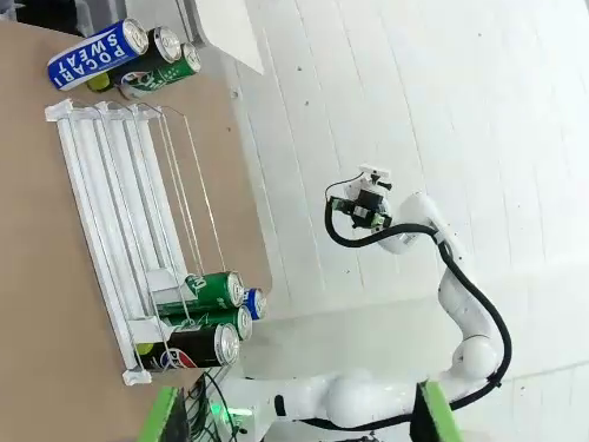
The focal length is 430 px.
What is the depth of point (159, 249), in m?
0.669
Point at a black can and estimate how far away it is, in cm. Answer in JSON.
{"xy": [163, 51], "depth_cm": 50.8}
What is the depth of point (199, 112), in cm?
88.9
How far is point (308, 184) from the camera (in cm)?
199.4
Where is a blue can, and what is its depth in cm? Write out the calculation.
Position in the image: (255, 301)
Edge pixels: (255, 288), (255, 320)
Size in pixels = 320 - 288 = 32 px
Real size ≈ 4.9 cm
Depth = focal length × real size / size in pixels = 430 × 4.9 / 32 = 65.8 cm
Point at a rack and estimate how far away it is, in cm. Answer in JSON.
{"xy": [116, 143], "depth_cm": 59.1}
